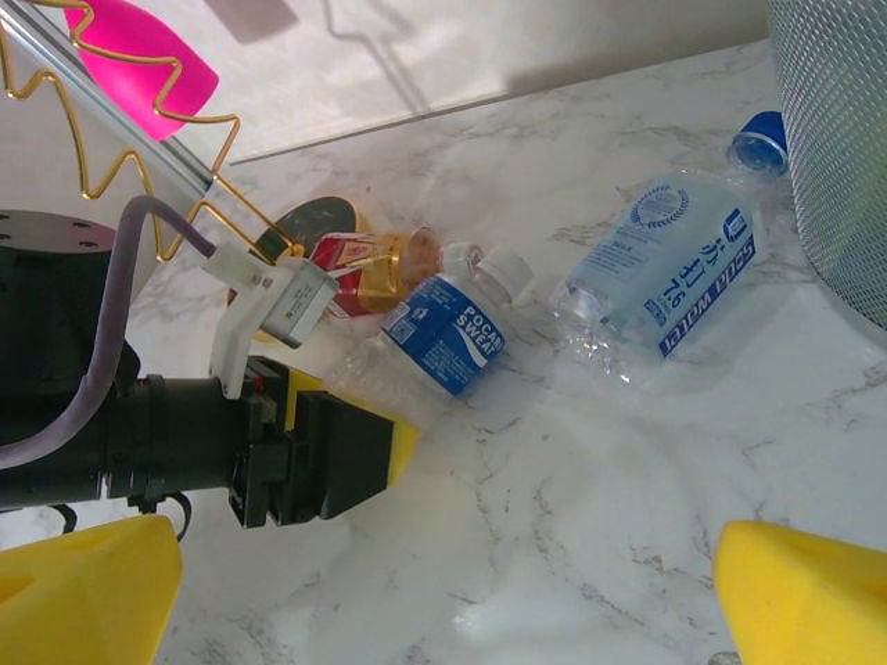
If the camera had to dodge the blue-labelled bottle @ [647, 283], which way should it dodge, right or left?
Left
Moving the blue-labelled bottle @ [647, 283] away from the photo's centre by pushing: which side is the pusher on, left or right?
Left
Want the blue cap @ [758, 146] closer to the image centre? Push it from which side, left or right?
Right
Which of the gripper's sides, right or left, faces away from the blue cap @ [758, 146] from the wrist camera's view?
Left
